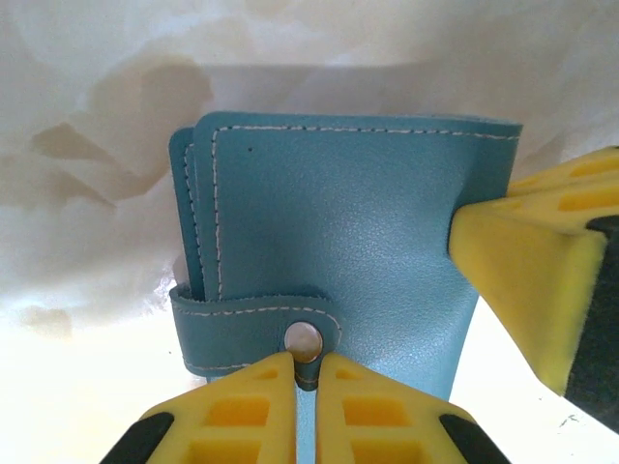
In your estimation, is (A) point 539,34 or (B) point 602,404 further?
(A) point 539,34

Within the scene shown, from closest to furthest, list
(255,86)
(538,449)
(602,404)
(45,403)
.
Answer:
(602,404) → (255,86) → (45,403) → (538,449)

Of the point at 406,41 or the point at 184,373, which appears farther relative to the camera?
the point at 184,373

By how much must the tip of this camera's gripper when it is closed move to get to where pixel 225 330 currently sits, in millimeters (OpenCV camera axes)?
(-20, -11, -1)

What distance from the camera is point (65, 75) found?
0.078 m

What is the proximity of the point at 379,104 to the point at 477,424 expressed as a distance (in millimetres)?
72

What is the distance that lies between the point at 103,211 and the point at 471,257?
8.7 cm

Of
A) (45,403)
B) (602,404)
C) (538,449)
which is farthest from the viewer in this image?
(538,449)

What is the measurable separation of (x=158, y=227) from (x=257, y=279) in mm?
29

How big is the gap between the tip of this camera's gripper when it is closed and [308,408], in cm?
1.9

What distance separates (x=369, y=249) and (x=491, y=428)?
0.127 metres

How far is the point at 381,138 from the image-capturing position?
82mm

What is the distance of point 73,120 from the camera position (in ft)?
0.267

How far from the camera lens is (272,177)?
0.080 metres

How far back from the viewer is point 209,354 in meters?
0.095

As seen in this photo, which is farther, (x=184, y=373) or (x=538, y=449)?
(x=538, y=449)

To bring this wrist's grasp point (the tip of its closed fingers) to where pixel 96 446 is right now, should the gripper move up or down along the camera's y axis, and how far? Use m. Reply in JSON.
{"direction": "down", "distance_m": 0.034}

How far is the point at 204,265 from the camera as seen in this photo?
8.6 cm

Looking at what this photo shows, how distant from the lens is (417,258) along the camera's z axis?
9.4cm

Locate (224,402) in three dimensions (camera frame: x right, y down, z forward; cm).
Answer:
(-1.5, 3.2, 7.2)

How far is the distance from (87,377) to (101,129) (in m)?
0.073

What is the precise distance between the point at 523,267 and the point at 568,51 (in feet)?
0.221

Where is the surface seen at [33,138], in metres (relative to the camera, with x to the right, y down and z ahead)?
(-0.058, -0.021, 0.081)

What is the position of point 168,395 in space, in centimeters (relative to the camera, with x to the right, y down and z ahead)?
(-4.2, 5.1, 11.9)

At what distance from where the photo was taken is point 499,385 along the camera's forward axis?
152 millimetres

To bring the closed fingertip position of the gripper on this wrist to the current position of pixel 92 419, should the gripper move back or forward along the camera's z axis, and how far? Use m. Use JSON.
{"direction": "forward", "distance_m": 0.023}

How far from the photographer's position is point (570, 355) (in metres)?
0.066
